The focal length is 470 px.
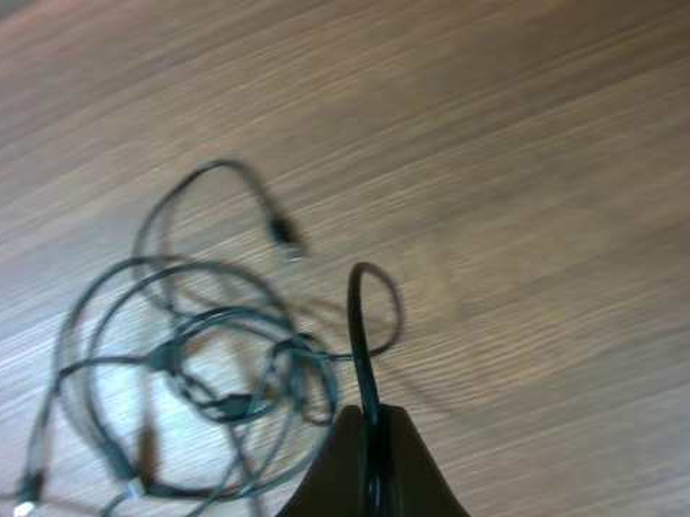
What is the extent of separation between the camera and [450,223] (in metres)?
0.275

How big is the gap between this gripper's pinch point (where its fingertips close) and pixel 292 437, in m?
0.204

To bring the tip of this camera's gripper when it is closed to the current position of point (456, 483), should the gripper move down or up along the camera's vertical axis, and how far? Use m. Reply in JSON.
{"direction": "down", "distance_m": 0.092}

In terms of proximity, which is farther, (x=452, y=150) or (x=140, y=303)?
(x=140, y=303)

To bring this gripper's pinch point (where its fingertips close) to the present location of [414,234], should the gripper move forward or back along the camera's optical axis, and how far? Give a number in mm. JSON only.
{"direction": "forward", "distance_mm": 185}

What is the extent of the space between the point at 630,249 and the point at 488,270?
80 mm

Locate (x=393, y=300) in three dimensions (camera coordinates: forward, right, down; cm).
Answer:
(27.8, 2.9, 2.5)

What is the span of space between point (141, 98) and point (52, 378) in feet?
0.656

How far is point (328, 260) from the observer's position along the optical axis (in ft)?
0.951

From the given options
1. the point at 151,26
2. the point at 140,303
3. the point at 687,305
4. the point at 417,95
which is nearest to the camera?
the point at 687,305

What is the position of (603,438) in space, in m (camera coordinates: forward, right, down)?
(0.243, 0.141, 0.098)

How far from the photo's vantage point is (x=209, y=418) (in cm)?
29.5

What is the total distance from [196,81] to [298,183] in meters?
0.106

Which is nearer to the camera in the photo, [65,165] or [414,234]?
[414,234]

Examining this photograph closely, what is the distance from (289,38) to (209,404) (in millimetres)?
244

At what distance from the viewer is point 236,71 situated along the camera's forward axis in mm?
320

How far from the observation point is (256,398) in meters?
0.290

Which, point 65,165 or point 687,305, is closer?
point 687,305

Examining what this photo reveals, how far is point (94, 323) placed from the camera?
0.321 meters

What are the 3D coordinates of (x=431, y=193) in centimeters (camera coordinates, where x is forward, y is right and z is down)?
(28.0, 5.3, -4.0)

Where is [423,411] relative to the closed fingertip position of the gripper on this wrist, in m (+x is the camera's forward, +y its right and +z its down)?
(0.172, 0.039, 0.054)

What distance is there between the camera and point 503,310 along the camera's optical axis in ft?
0.862

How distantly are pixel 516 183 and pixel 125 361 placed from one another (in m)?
0.272

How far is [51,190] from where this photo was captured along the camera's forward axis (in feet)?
1.120

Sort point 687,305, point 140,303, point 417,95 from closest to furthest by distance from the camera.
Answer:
1. point 687,305
2. point 417,95
3. point 140,303

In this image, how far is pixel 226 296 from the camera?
0.302 metres

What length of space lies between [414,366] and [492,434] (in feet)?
0.186
